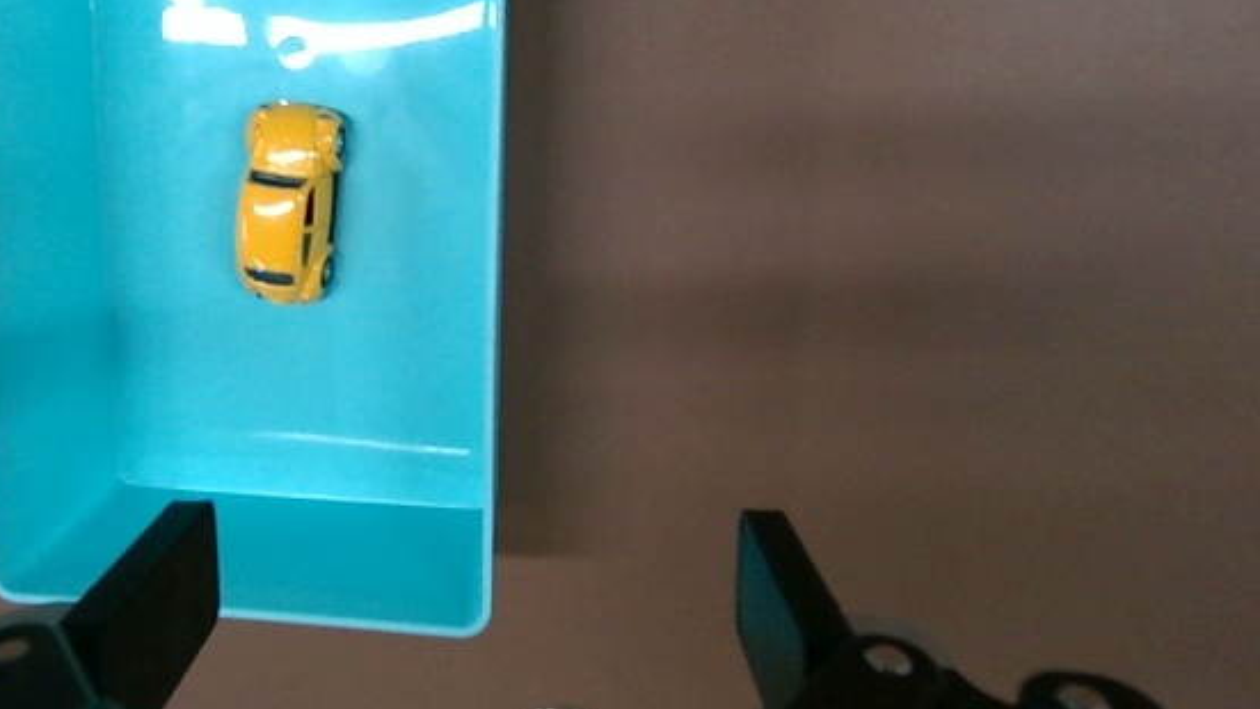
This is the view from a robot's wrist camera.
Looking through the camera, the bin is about 17 in away.
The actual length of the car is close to 4 in.
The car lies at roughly 17 in from the camera.
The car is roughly 2 in across.
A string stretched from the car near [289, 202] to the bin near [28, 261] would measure 5 in.
